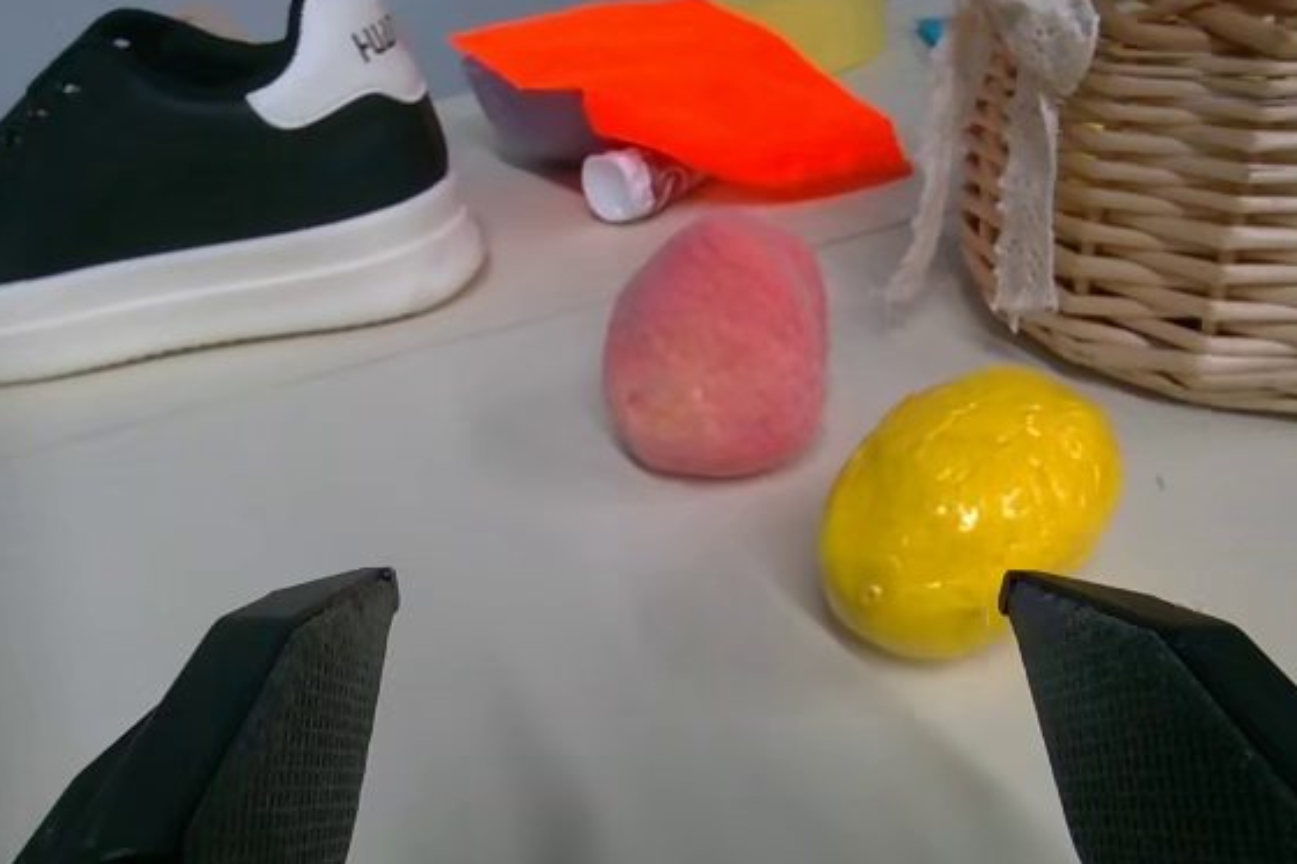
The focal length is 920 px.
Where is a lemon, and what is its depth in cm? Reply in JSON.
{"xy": [992, 476], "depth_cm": 16.9}
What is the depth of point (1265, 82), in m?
0.198
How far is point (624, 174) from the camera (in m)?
0.388
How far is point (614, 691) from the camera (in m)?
0.195
